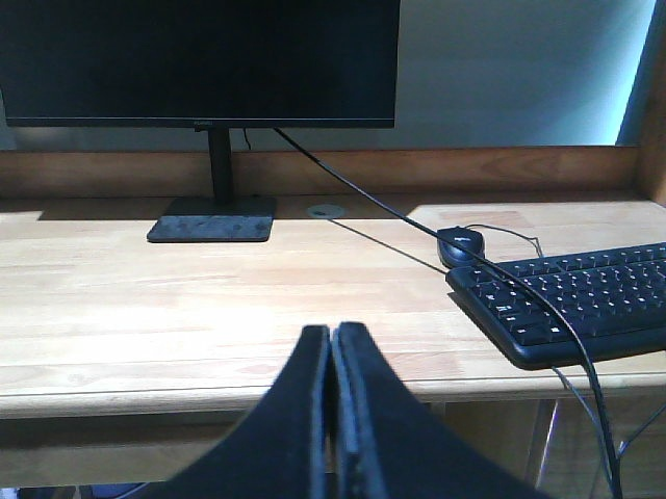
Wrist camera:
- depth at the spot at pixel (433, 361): 20 in
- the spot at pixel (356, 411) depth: 3 in
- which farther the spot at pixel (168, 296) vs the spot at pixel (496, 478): the spot at pixel (168, 296)
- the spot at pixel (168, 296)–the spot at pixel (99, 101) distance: 12 in
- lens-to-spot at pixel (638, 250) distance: 26 in
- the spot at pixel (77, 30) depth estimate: 27 in
